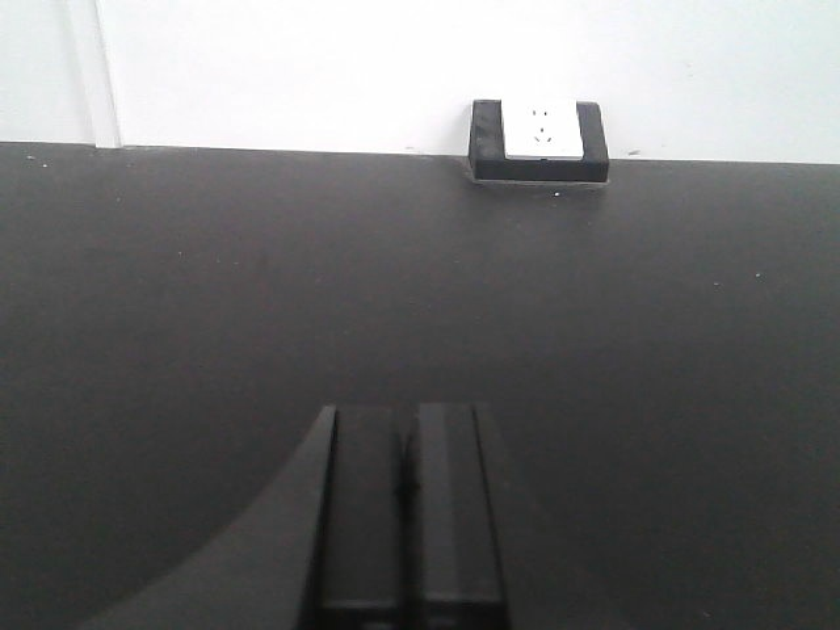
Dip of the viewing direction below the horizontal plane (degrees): 31
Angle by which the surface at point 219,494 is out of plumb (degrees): 90
